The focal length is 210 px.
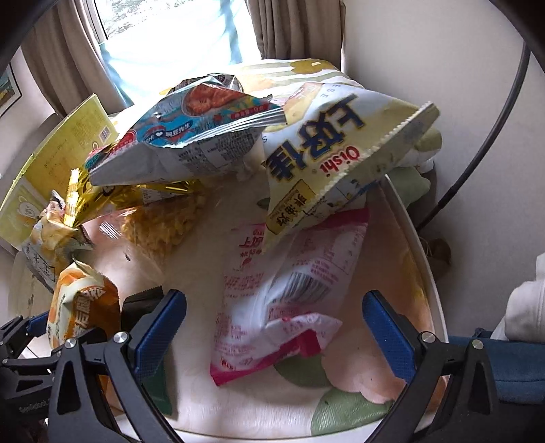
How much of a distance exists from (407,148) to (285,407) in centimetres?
16.6

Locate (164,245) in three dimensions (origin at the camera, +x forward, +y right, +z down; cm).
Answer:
(15.3, -8.7, 1.0)

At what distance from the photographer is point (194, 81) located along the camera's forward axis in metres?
0.188

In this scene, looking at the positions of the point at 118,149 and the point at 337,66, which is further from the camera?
the point at 337,66

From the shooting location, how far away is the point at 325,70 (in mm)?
729

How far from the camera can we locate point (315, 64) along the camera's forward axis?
2.614ft

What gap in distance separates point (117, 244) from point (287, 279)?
19.1 cm

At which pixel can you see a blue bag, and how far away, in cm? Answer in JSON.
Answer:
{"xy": [191, 136], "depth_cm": 9.0}

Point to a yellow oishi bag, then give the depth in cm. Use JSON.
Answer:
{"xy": [334, 164], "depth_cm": 9.1}

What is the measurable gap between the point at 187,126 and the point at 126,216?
12.6 centimetres

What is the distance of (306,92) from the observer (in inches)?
4.16

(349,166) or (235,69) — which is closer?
(349,166)

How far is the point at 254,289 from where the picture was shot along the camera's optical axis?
0.341 feet

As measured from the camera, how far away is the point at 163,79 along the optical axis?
106.2 cm

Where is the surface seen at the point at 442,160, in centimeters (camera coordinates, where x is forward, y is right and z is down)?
(49.6, 56.4, -24.1)

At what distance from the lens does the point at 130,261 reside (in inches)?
6.53

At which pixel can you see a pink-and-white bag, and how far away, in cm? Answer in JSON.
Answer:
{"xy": [283, 290], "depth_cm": 9.1}

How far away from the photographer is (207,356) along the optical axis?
0.119 m

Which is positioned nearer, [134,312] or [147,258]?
[134,312]

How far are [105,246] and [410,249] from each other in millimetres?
283
